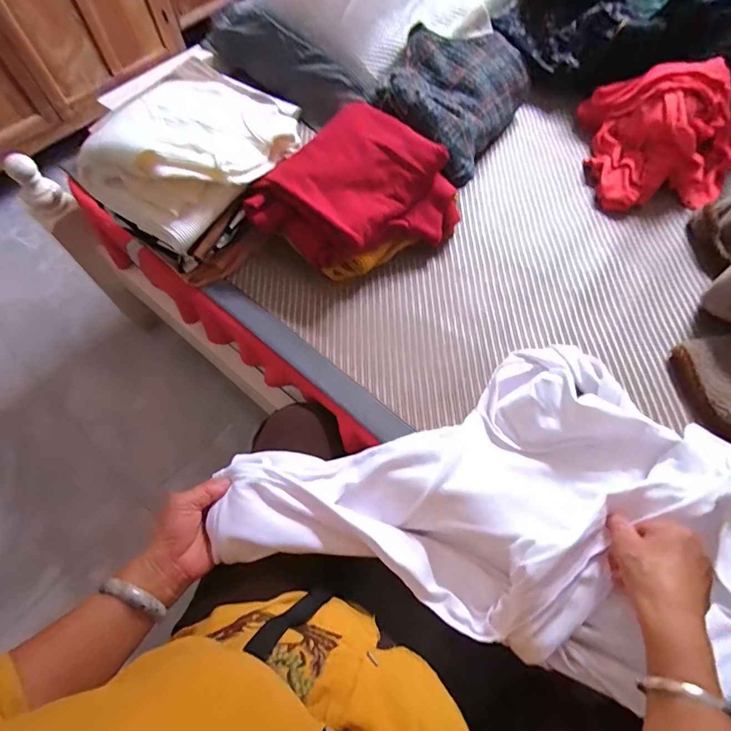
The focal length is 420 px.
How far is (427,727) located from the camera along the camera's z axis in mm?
335

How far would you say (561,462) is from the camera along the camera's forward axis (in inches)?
19.20

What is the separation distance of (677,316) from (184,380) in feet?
3.20

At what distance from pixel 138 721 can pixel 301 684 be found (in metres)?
0.12

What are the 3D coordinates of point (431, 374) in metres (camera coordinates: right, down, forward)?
(0.088, 0.011, 0.563)

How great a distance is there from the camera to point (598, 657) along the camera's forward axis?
413 millimetres

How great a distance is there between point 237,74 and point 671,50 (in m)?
0.78

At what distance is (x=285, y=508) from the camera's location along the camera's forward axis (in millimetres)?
465

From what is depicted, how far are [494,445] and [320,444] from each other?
8.77 inches

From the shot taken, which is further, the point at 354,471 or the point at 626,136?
the point at 626,136

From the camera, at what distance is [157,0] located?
123.8cm

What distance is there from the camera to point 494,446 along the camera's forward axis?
498 millimetres

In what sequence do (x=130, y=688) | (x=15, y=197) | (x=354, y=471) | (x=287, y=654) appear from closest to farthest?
(x=130, y=688), (x=287, y=654), (x=354, y=471), (x=15, y=197)

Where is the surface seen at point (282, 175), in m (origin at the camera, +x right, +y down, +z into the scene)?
(-0.118, -0.268, 0.598)

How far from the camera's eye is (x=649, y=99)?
0.67 m

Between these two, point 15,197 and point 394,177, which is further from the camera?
point 15,197

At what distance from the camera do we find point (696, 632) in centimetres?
32.2

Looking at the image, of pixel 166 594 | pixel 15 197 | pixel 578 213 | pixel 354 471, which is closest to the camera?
pixel 166 594

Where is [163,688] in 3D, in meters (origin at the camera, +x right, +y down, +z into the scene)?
(-0.118, 0.189, 0.248)

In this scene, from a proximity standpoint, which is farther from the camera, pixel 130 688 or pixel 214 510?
pixel 214 510

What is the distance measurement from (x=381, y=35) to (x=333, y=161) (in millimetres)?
352

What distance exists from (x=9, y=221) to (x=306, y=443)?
48.05 inches

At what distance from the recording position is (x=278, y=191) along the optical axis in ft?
1.90
